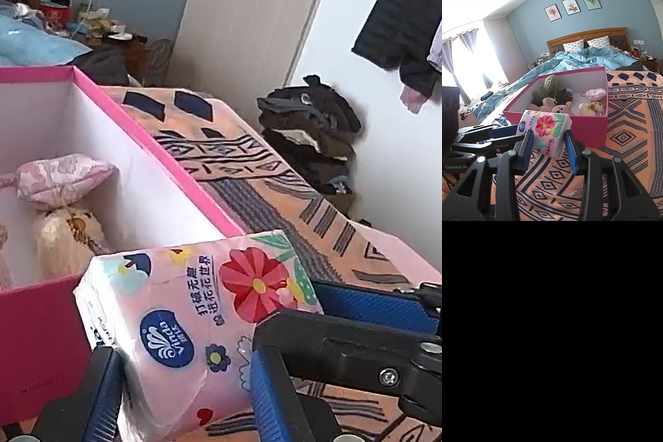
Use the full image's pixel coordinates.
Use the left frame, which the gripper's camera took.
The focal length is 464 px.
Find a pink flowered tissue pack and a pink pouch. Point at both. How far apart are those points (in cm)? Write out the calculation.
Pink flowered tissue pack: pixel (194, 322), depth ≈ 12.7 cm
Pink pouch: pixel (58, 179), depth ≈ 32.0 cm
Offset across the image ≈ 11.7 cm
Depth offset = 32.0 − 12.7 = 19.3 cm
Straight-line distance = √(offset across the image² + depth offset²) = √(11.7² + 19.3²) = 22.6 cm
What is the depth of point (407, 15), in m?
1.306
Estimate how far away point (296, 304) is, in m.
0.147
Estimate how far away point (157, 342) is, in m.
0.120
